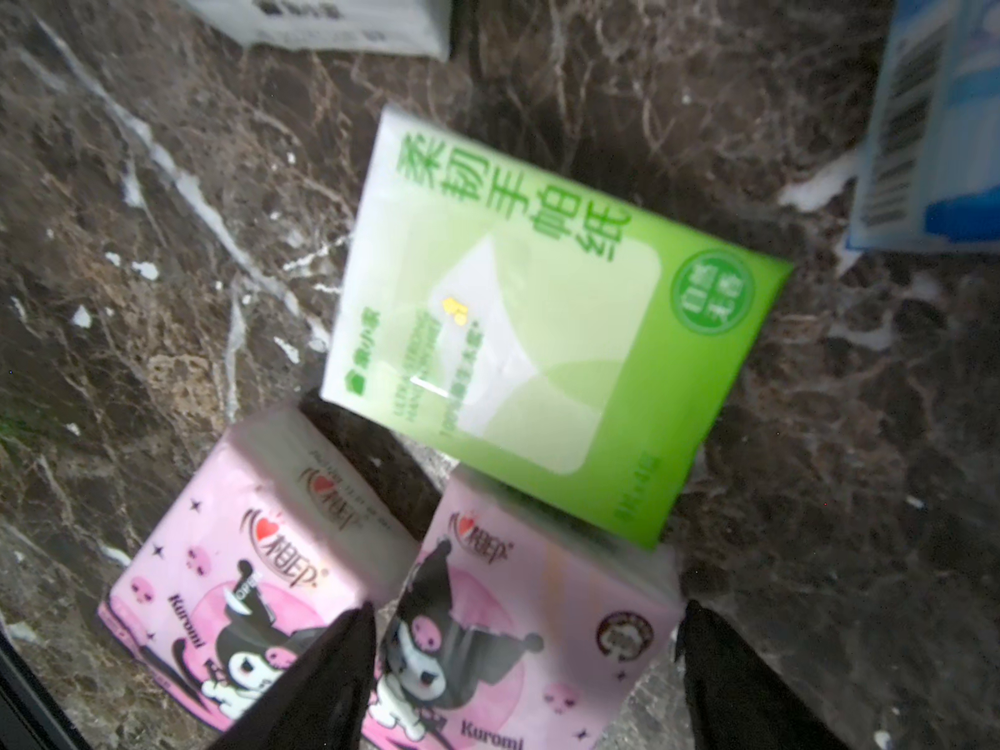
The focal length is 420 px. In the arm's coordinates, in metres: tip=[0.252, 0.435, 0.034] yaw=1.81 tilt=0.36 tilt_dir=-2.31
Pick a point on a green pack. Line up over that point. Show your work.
Green pack: at (545, 326)
Where the gripper would land: (525, 623)
Error right in the picture ≈ 0.006 m
Error up in the picture ≈ 0.062 m
Picture right, in the arm's axes = (cos(yaw), sin(yaw)) = (cos(1.81), sin(1.81)) = (-0.237, 0.972)
Picture up, in the arm's axes = (-sin(yaw), cos(yaw)) = (-0.972, -0.237)
Move = error right × picture right + error up × picture up = 0.006 × (-0.237, 0.972) + 0.062 × (-0.972, -0.237) = (-0.062, -0.009) m
Goal = tip + move = (0.252, 0.435) + (-0.062, -0.009) = (0.190, 0.426) m
Length of the move = √((-0.062)² + (-0.009)²) = 0.063 m
Already lined up (within 0.02 m)? 0.063 ≥ 0.02, so no
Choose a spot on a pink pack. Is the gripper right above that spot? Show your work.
Pink pack: at (514, 570)
Where the gripper would land: (525, 623)
Error right in the picture ≈ 0.000 m
Error up in the picture ≈ 0.017 m
Picture right, in the arm's axes = (cos(yaw), sin(yaw)) = (cos(1.81), sin(1.81)) = (-0.237, 0.972)
Picture up, in the arm's axes = (-sin(yaw), cos(yaw)) = (-0.972, -0.237)
Move = error right × picture right + error up × picture up = 0.000 × (-0.237, 0.972) + 0.017 × (-0.972, -0.237) = (-0.017, -0.004) m
Goal = tip + move = (0.252, 0.435) + (-0.017, -0.004) = (0.235, 0.431) m
Length of the move = √((-0.017)² + (-0.004)²) = 0.017 m
Lined up (within 0.02 m)? 0.017 < 0.02, so yes
